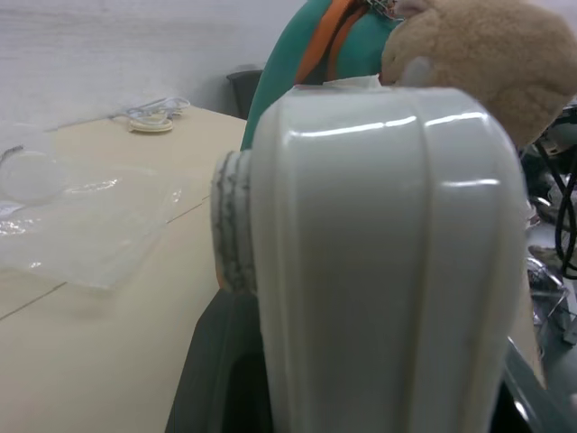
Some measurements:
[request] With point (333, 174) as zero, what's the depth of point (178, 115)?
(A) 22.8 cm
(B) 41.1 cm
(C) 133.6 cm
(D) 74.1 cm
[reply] D
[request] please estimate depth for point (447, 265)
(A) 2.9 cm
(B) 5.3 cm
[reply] B
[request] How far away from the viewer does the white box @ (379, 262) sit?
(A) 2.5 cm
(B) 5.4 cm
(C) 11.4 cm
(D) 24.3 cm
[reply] B
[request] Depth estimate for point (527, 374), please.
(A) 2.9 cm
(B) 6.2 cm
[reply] B
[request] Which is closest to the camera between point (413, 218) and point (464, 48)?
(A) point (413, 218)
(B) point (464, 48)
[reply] A
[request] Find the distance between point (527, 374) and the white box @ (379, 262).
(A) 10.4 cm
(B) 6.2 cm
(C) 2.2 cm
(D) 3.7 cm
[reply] D
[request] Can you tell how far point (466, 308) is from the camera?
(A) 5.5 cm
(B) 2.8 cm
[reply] A
